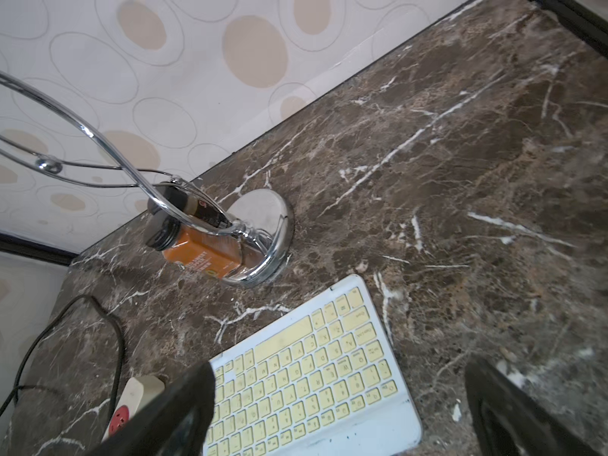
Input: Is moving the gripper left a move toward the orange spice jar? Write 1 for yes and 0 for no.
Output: 1
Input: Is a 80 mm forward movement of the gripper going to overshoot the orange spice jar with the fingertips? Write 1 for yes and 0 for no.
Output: 0
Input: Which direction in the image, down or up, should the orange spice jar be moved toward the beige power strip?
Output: down
